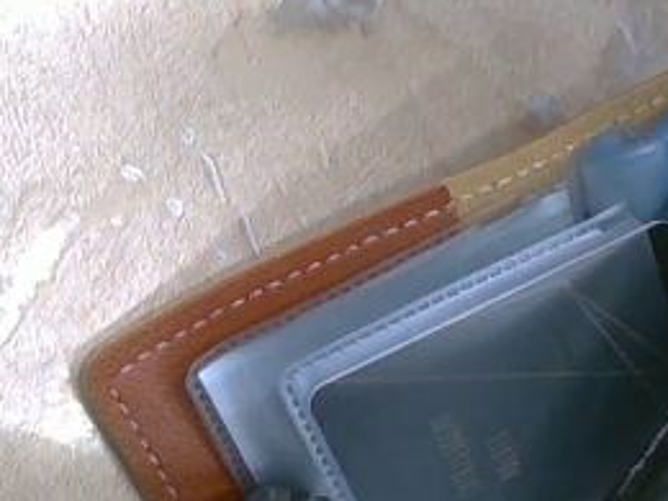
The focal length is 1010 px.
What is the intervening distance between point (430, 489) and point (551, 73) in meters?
0.08

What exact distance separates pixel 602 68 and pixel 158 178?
95 millimetres

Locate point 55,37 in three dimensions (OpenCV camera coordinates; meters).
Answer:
(-0.036, -0.027, 0.133)

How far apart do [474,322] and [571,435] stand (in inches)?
0.92

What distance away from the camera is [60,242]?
13.3 cm

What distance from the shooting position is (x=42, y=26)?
13.2 cm

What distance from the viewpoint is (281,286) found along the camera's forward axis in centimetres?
14.3

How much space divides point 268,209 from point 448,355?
3.5 cm

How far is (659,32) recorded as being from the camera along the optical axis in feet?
0.67

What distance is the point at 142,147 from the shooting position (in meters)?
0.14

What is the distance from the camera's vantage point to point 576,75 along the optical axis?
0.19 meters

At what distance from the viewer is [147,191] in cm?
14.0

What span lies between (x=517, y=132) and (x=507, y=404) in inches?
2.33

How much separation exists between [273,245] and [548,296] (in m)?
0.04

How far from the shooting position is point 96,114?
0.446ft

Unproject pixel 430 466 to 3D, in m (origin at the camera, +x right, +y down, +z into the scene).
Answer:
(0.014, 0.031, 0.142)

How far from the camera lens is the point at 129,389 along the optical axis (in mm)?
136

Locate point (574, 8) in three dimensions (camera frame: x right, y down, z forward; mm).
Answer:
(44, -44, 189)
